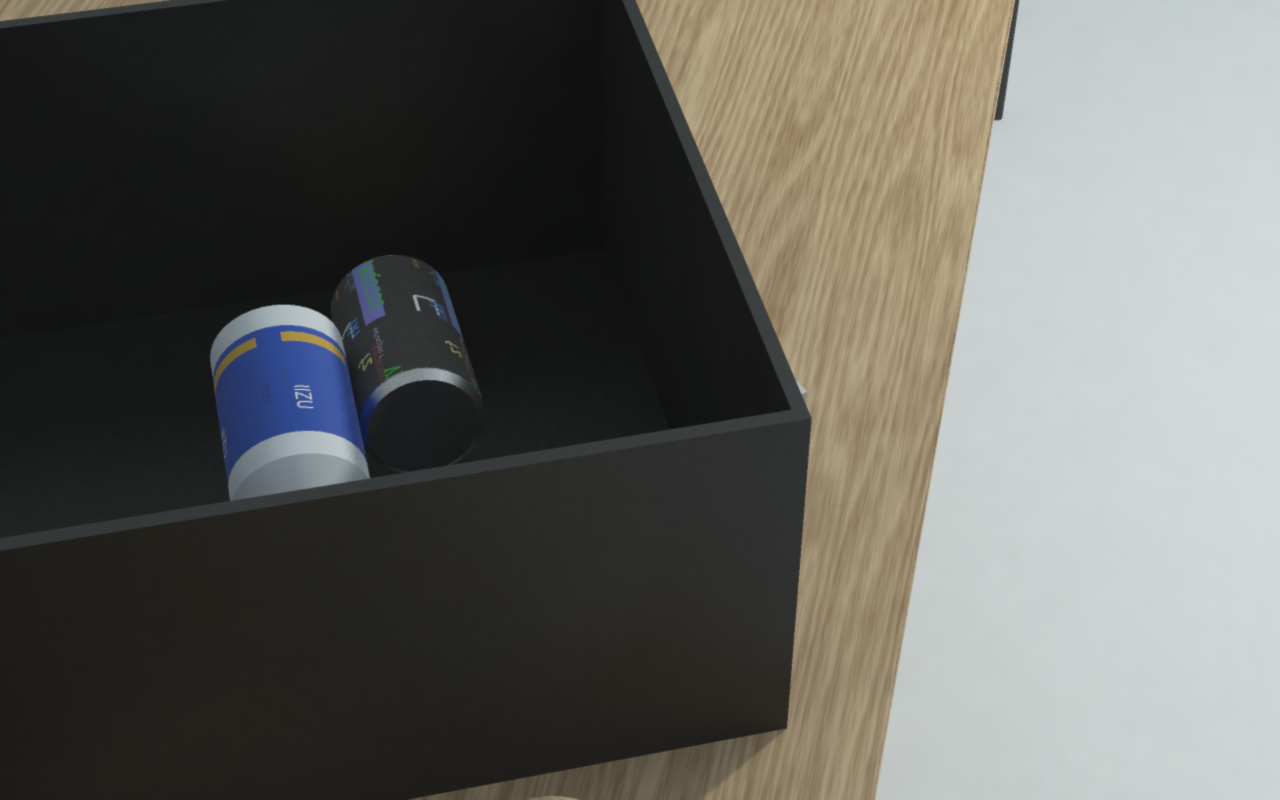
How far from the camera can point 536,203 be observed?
4.363 ft

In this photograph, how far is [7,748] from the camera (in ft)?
3.174

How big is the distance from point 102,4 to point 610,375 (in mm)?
554

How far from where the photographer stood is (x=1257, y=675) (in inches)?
83.31

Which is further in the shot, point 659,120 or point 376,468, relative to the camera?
point 376,468

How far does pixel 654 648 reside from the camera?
1.025 metres

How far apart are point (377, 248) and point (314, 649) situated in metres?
0.411

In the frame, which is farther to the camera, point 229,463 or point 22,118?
point 22,118

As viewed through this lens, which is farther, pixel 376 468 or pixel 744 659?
pixel 376 468

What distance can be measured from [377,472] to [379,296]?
125mm

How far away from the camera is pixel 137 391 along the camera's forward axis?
1271 millimetres

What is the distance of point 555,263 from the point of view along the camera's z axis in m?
1.358

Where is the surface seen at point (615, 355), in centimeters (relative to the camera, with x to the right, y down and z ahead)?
(-1.5, -2.7, 129.5)

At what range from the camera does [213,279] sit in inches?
51.65

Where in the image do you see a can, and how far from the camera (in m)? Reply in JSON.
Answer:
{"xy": [407, 364], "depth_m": 1.089}

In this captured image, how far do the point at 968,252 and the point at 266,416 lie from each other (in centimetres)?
52.0

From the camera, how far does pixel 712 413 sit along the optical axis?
1119 millimetres

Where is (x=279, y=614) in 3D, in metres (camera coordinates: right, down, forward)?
(-0.160, 0.095, 0.949)
